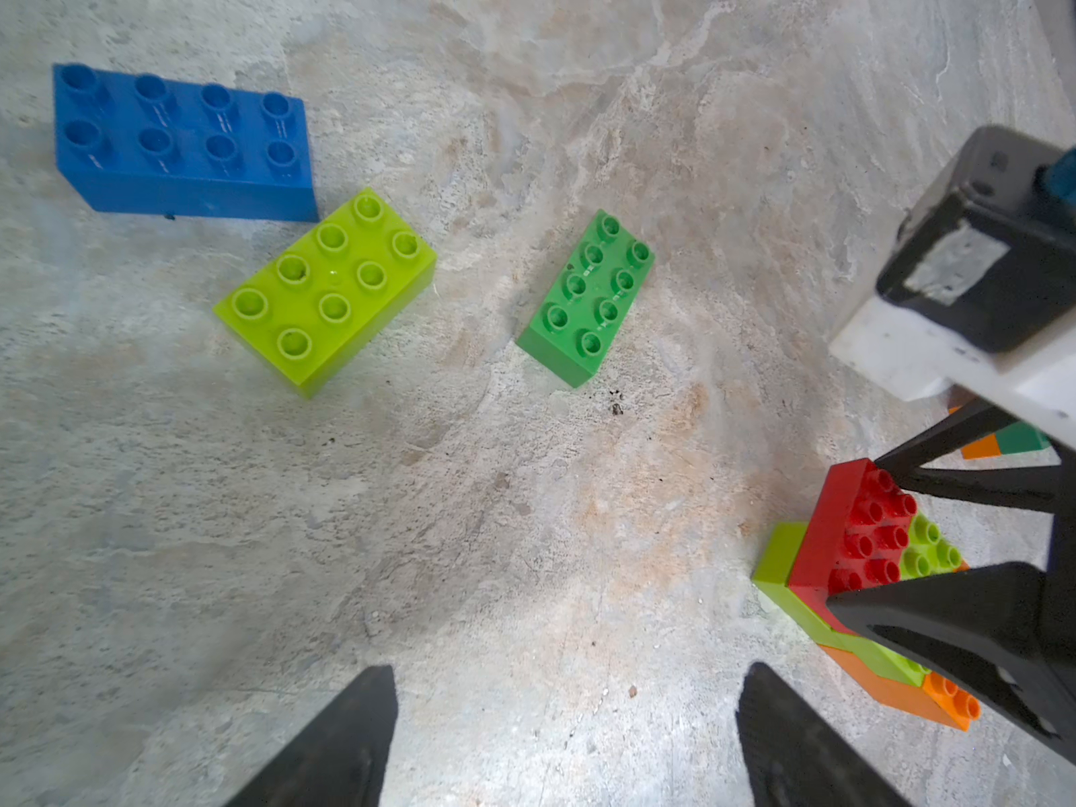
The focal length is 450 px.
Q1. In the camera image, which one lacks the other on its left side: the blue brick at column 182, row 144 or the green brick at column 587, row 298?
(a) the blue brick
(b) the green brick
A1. a

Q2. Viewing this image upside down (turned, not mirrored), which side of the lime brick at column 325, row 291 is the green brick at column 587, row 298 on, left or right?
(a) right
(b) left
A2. b

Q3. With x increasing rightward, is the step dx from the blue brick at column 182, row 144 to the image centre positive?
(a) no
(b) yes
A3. b

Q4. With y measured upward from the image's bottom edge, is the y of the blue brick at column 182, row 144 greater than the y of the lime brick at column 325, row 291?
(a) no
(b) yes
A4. b

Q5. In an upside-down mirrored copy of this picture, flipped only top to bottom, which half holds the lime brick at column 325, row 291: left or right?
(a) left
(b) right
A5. a

